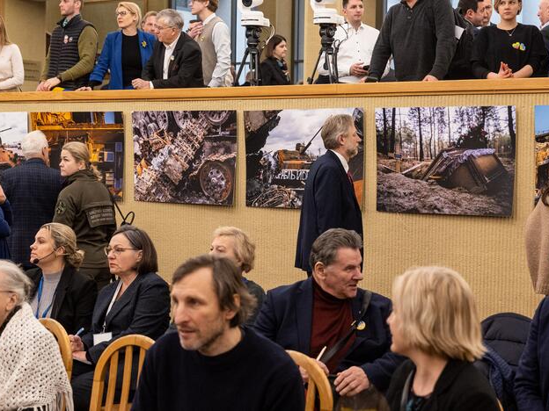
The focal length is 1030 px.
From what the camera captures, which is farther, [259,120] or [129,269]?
[259,120]

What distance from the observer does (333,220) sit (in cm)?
575

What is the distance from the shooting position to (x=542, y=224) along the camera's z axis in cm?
520

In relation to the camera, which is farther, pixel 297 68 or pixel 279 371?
pixel 297 68

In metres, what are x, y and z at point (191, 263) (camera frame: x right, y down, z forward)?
(-0.26, 0.18, 3.18)

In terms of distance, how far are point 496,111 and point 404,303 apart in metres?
3.20

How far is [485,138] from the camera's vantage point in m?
5.89

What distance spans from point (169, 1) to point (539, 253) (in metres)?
13.1

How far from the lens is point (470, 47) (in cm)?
682

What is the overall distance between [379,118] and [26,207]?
2601 millimetres

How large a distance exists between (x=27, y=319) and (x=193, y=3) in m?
4.28

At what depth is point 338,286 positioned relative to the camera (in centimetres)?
448

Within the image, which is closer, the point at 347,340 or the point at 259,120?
the point at 347,340

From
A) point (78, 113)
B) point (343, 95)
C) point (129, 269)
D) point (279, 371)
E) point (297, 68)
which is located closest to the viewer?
point (279, 371)

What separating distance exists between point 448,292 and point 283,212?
3921mm

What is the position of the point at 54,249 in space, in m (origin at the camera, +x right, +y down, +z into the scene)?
(-1.22, 0.25, 5.71)

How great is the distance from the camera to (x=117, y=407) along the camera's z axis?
15.3 feet

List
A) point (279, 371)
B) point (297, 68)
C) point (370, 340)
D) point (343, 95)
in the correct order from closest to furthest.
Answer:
point (279, 371) < point (370, 340) < point (343, 95) < point (297, 68)

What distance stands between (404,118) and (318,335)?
2070 millimetres

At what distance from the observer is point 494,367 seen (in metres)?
4.22

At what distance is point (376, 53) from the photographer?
7.02 metres

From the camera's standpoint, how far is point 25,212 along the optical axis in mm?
7218

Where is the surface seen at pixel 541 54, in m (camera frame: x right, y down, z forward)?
(1.70, -0.96, 6.61)
